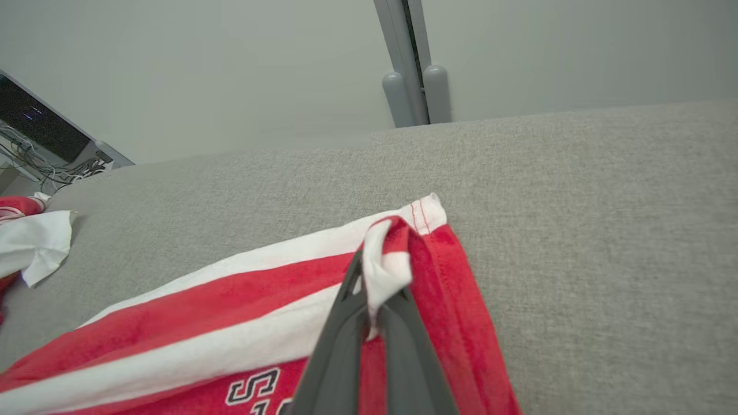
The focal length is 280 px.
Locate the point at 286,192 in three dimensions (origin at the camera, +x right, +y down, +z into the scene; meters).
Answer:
(-0.065, -0.031, 0.226)

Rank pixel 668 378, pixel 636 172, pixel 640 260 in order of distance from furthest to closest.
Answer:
pixel 636 172, pixel 640 260, pixel 668 378

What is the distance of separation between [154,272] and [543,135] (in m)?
0.29

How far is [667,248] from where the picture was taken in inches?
4.35

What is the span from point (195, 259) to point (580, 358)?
9.27 inches

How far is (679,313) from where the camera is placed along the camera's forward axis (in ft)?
0.32

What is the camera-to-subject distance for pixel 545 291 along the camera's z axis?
0.385 feet

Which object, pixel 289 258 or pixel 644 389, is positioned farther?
pixel 289 258

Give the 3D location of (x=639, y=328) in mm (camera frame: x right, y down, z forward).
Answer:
(97, 35, 99)

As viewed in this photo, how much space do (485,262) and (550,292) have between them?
0.03m

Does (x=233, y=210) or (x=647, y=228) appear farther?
(x=233, y=210)

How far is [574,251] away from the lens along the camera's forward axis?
123 mm

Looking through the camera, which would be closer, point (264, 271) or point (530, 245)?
point (530, 245)

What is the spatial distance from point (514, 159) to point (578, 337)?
105mm

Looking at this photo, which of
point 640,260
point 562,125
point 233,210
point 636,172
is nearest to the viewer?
point 640,260

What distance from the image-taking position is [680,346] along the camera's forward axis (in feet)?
0.30

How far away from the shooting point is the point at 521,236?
136 mm

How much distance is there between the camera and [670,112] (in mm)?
155

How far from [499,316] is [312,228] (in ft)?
0.40

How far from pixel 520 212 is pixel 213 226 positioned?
8.68 inches

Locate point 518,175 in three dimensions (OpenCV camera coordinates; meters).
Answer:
(0.084, -0.032, 0.160)

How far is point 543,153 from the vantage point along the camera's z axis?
0.16m

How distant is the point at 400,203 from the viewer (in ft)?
0.58
